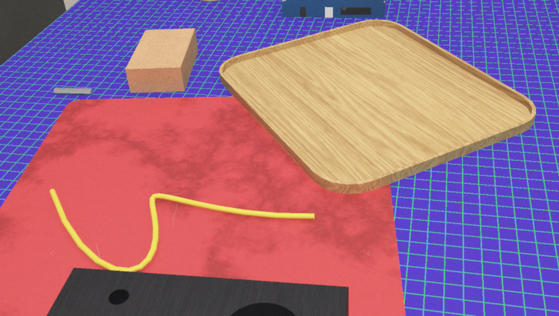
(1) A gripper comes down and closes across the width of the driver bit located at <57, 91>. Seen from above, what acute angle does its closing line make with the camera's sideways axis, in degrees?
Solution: 79
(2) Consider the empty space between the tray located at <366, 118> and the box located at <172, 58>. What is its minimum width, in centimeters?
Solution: 3.6
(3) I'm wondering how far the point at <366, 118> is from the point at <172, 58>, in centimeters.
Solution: 22.8
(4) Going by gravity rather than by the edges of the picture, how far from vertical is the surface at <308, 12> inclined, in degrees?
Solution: 0
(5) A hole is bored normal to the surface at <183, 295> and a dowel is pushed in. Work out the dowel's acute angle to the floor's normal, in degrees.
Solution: 0
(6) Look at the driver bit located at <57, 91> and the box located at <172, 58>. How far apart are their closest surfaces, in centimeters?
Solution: 4.3
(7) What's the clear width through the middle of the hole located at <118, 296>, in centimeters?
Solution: 1.3
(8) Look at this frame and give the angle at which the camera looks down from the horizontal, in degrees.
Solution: 35
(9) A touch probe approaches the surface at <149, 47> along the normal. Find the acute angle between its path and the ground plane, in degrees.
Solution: 90
